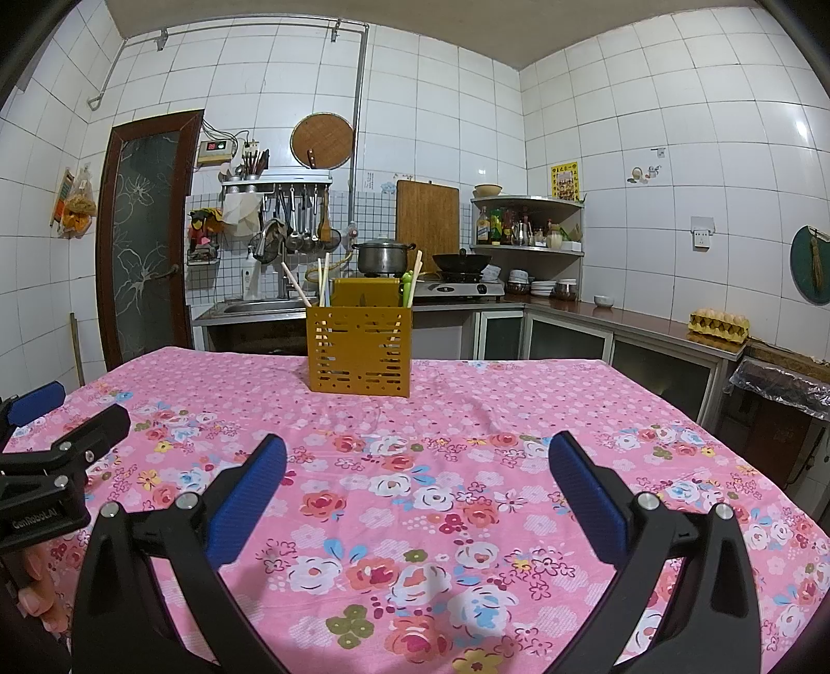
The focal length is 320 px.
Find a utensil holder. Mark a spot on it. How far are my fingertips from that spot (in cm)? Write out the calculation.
Where the fingertips would meet: at (418, 428), depth: about 12.9 cm
Utensil holder: at (358, 347), depth: about 44.7 cm
Ahead = object depth - fingertip depth = 44.7 - 12.9 = 31.8 cm
Right of the fingertips: about -8.2 cm
Down from the fingertips: about -2.7 cm
Total distance = sqrt(ahead^2 + right^2 + down^2) = sqrt(31.8^2 + (-8.2)^2 + (-2.7)^2) = 33.0 cm
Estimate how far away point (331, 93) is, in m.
1.43
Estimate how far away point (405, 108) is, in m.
1.64
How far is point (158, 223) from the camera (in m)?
1.23
